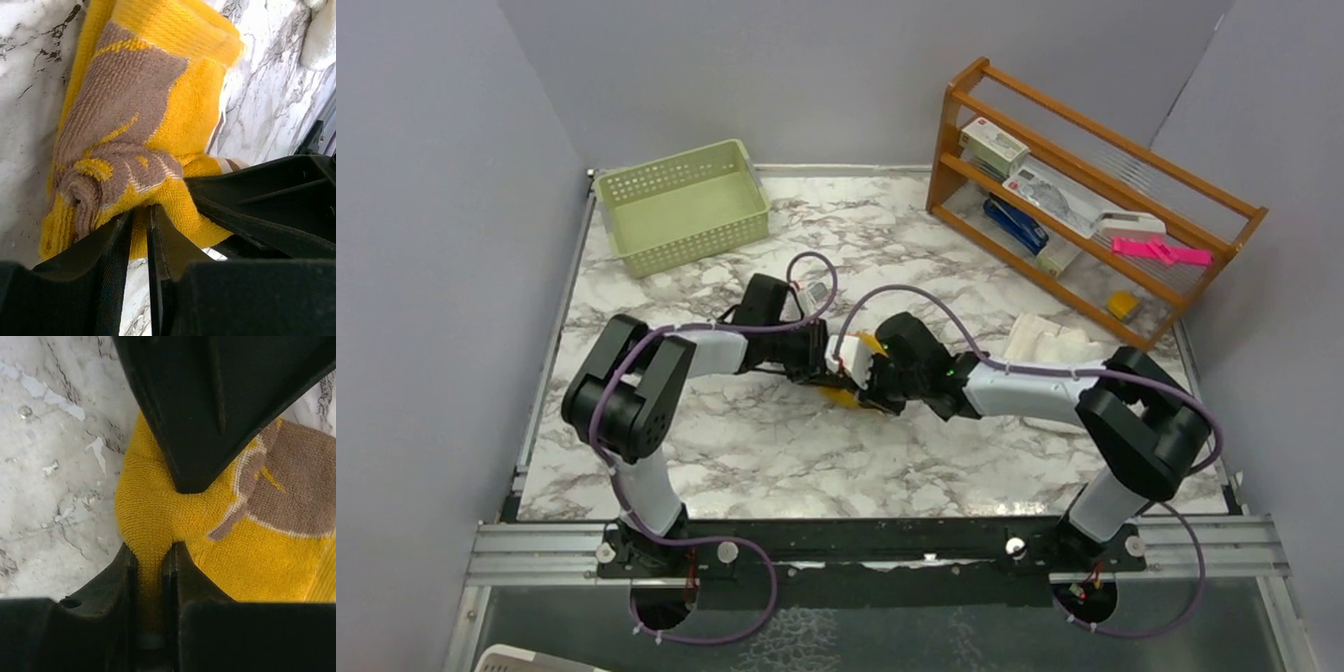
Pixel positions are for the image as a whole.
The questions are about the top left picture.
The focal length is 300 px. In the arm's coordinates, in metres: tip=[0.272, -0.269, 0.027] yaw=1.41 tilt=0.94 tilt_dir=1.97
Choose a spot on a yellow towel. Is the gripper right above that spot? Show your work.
Yellow towel: pixel (154, 105)
Where the gripper would land: (137, 209)
Offset right in the picture ≈ 0.016 m
Offset up in the picture ≈ 0.048 m
Picture right, in the arm's axes = (cos(yaw), sin(yaw)) = (cos(1.41), sin(1.41)) = (0.160, 0.987)
Picture up, in the arm's axes = (-sin(yaw), cos(yaw)) = (-0.987, 0.160)
Move = offset right × picture right + offset up × picture up = 0.016 × (0.160, 0.987) + 0.048 × (-0.987, 0.160) = (-0.045, 0.023) m
Goal = tip + move = (0.272, -0.269) + (-0.045, 0.023) = (0.227, -0.246) m
Length of the move = √((-0.045)² + 0.023²) = 0.051 m
Lined up (within 0.02 m)? 0.051 ≥ 0.02, so no
